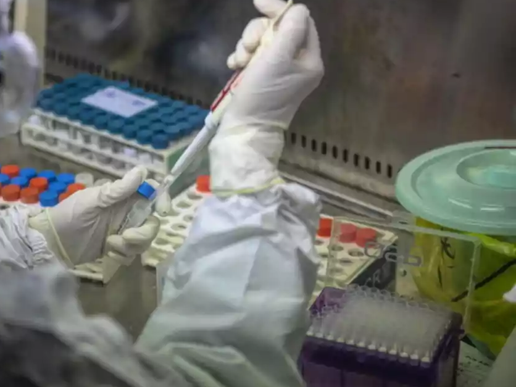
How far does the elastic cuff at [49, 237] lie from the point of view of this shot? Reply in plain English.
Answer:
Looks like 1.3 m.
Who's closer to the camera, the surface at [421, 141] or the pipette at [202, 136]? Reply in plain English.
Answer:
It's the pipette at [202, 136].
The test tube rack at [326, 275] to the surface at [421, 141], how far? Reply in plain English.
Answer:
It's about 0.2 m.
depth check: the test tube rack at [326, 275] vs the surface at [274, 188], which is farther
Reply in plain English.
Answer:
The test tube rack at [326, 275] is further away.
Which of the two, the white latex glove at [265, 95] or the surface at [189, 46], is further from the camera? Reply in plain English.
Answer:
The surface at [189, 46] lies farther out.
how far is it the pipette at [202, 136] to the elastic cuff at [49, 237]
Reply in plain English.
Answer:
Around 0.2 m.
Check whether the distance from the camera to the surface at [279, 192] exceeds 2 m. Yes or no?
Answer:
no
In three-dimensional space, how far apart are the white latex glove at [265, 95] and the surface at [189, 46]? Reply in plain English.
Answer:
Around 0.5 m, point to point.
